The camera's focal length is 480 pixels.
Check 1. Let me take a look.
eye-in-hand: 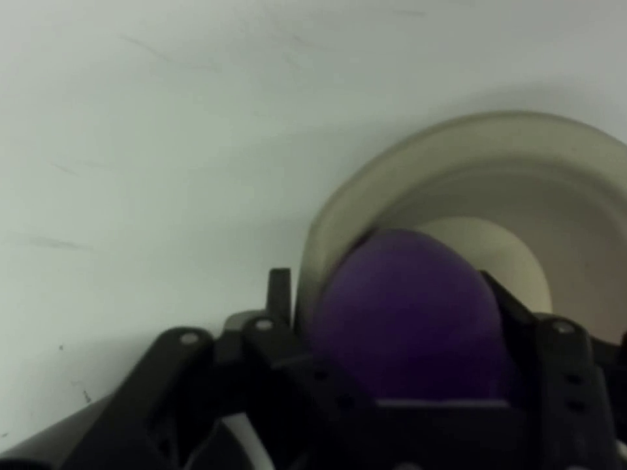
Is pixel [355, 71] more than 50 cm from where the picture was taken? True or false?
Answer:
false
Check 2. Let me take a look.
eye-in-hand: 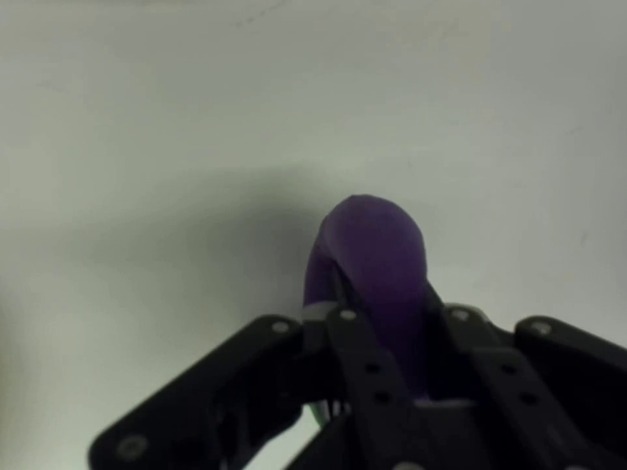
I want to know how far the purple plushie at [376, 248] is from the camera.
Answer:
about 15.5 cm
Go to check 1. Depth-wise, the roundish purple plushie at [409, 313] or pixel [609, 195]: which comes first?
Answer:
the roundish purple plushie at [409, 313]
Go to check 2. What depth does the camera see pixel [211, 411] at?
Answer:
about 9.1 cm
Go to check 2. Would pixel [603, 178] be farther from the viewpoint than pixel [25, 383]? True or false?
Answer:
true
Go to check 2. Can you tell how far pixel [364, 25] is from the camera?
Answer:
about 22.1 cm
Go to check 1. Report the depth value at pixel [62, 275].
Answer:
about 23.3 cm
